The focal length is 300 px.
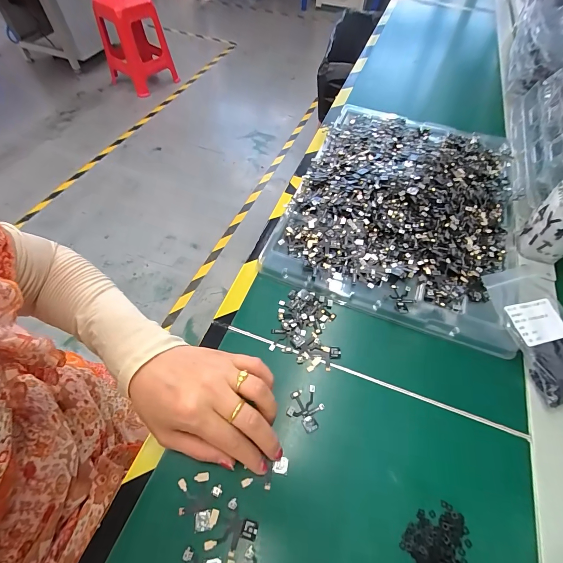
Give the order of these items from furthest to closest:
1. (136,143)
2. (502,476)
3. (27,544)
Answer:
1. (136,143)
2. (27,544)
3. (502,476)

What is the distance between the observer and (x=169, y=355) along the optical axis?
25.1cm

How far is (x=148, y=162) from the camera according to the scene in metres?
1.71

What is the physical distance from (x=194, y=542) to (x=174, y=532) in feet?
0.05

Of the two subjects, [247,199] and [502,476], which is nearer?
[502,476]

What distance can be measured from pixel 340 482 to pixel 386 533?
0.04m

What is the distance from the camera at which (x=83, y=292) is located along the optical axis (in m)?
0.30

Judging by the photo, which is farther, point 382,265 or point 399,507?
point 382,265

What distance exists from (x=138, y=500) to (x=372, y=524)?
0.575 feet

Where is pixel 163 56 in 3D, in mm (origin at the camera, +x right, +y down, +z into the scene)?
(-871, -1659, 2195)

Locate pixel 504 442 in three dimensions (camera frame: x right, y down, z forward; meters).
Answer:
(0.186, 0.134, 0.248)

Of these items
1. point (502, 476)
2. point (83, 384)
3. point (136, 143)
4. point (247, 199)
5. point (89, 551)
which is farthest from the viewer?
point (136, 143)

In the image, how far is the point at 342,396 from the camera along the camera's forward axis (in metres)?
0.27

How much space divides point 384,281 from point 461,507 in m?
0.20

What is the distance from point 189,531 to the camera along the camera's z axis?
8.43 inches

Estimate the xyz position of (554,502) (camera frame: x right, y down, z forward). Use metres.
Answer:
(0.207, 0.167, 0.225)

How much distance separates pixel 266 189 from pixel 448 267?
4.614 feet

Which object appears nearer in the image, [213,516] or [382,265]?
[213,516]

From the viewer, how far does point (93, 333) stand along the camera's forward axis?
10.57 inches

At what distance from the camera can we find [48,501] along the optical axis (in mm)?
303

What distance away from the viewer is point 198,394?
217 mm

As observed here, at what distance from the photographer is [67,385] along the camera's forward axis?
390 mm

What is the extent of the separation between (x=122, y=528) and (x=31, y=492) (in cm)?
17.1
